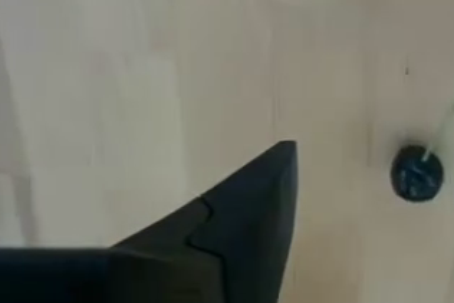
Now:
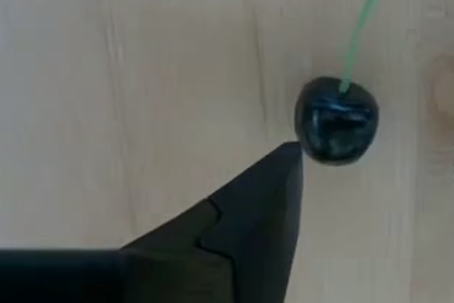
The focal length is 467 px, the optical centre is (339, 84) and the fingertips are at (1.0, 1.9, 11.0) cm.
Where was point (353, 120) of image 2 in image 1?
[427, 179]
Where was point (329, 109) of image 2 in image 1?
[413, 171]
